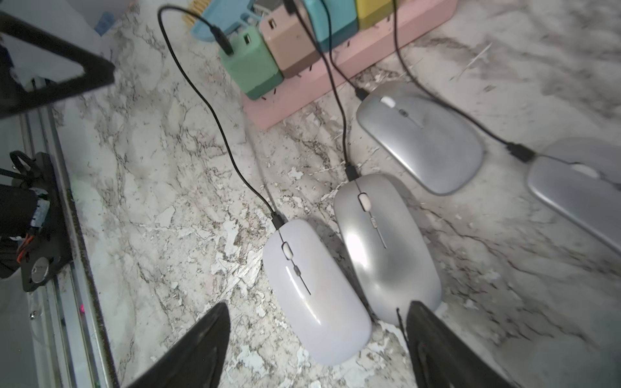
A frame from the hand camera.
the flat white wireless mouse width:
2.2 in
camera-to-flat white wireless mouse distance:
6.5 in
